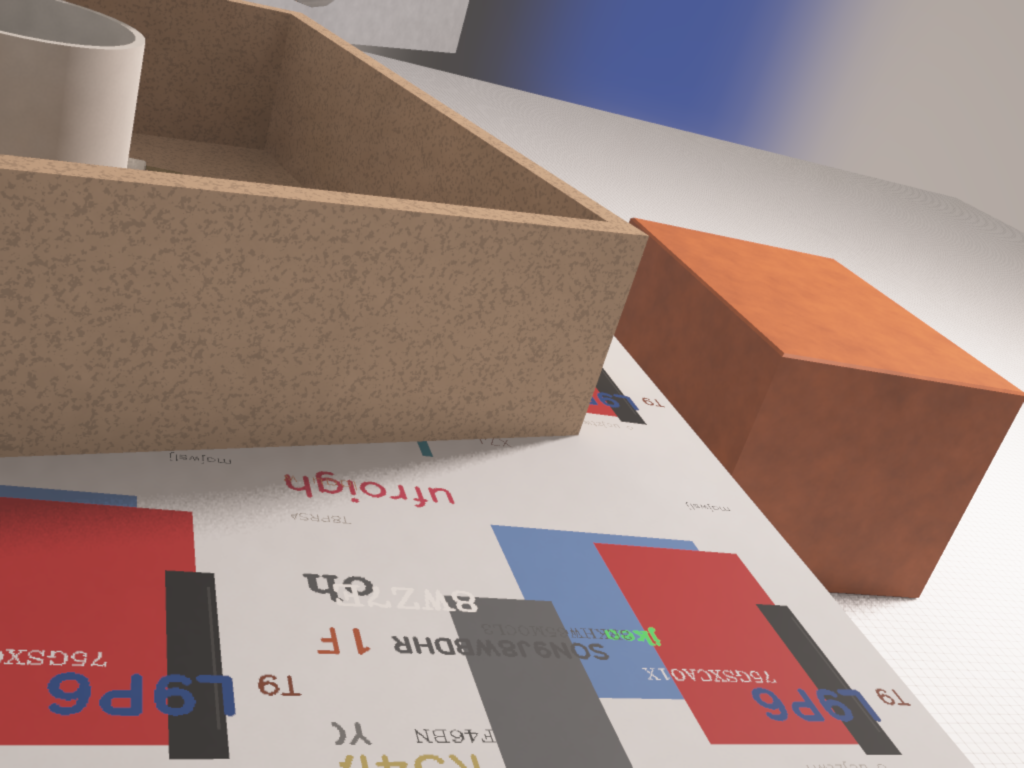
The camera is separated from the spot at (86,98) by 33.3 cm.
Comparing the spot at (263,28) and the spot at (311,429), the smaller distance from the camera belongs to the spot at (311,429).
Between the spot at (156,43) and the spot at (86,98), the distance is 21.0 cm.
